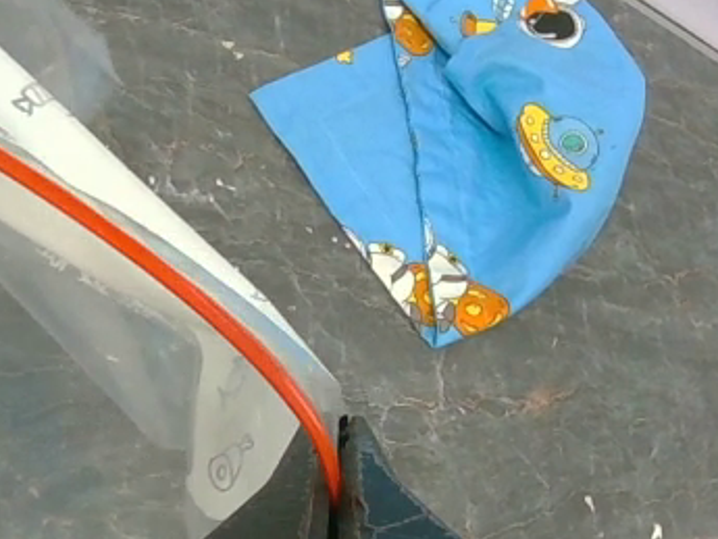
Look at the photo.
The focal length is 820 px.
Looking at the point at x=288, y=105 and the point at x=623, y=59, the camera sits closer to the point at x=288, y=105.
The depth at the point at x=494, y=452 is three hundred eighty-nine millimetres.
The segment joining the point at x=36, y=508 and the point at x=623, y=59 has a length of three hundred ninety-eight millimetres.
Of the two, the point at x=117, y=494 and the point at x=606, y=275, the one nearest the camera is the point at x=117, y=494.
From where the picture was taken, the point at x=36, y=508 is about two hundred eighty-one millimetres away.
